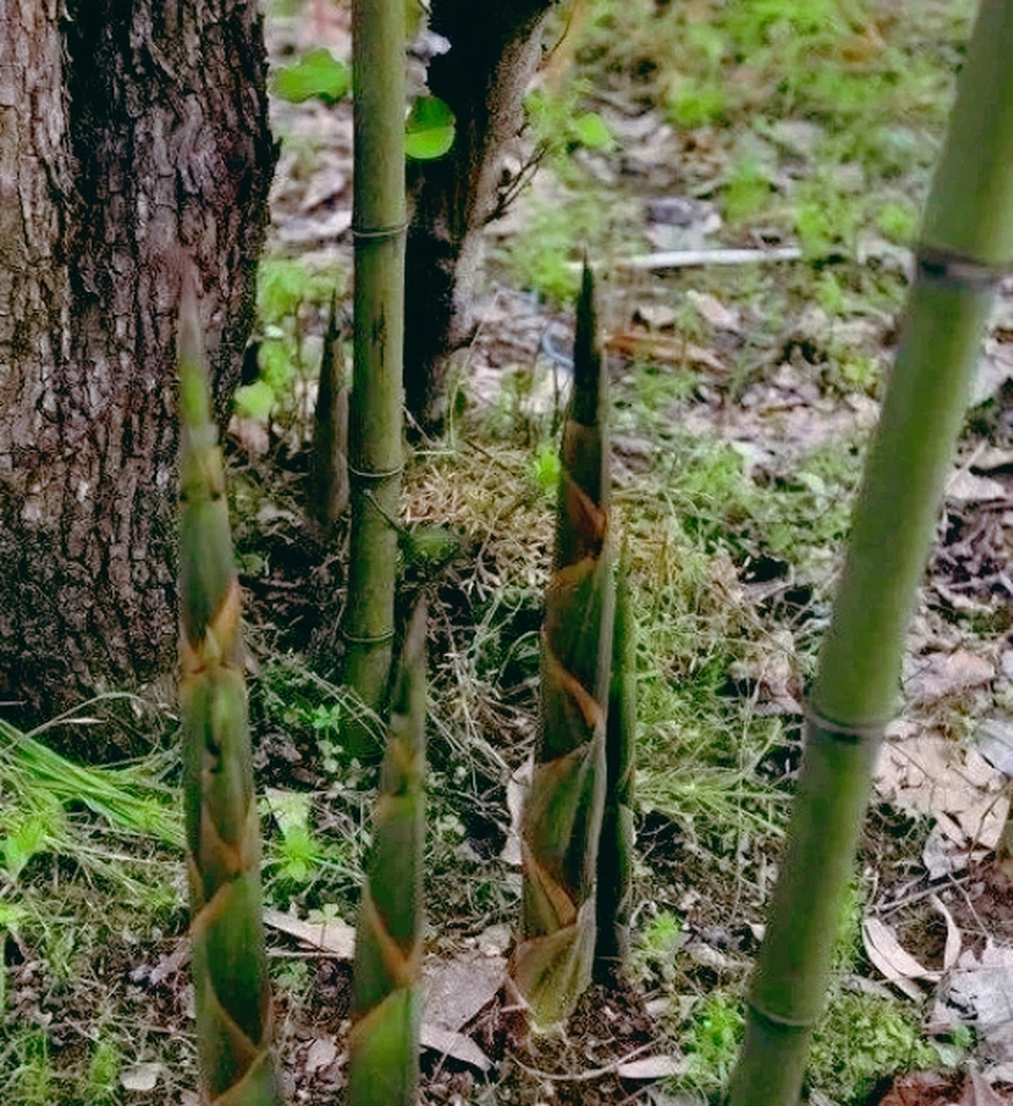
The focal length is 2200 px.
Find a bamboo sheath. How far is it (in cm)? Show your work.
Location: (220, 769)
Edge pixels: (185, 283), (241, 1099)
Size in the image = √((241 − 185)² + (1099 − 283)²) = 818 px
True size ≈ 39.4 cm
Depth = focal length × true size ÷ size in the image = 2200 × 39.4 ÷ 818 = 106.0 cm
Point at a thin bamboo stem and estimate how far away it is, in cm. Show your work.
Location: (331, 431)
Edge pixels: (327, 530), (335, 298)
Size in the image = √((335 − 327)² + (530 − 298)²) = 232 px
True size ≈ 16.5 cm
Depth = focal length × true size ÷ size in the image = 2200 × 16.5 ÷ 232 = 156.5 cm
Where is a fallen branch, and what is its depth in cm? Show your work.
Location: (699, 259)
Edge pixels: (567, 266), (801, 254)
Size in the image = √((801 − 567)² + (266 − 254)²) = 234 px
True size ≈ 22.5 cm
Depth = focal length × true size ÷ size in the image = 2200 × 22.5 ÷ 234 = 211.5 cm
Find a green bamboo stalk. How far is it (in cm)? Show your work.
Location: (570, 711)
Edge pixels: (544, 1027), (586, 268)
Size in the image = √((586 − 544)² + (1027 − 268)²) = 760 px
True size ≈ 41.3 cm
Depth = focal length × true size ÷ size in the image = 2200 × 41.3 ÷ 760 = 119.6 cm
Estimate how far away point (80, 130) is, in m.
1.292
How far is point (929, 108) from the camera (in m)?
2.394
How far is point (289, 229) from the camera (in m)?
2.122
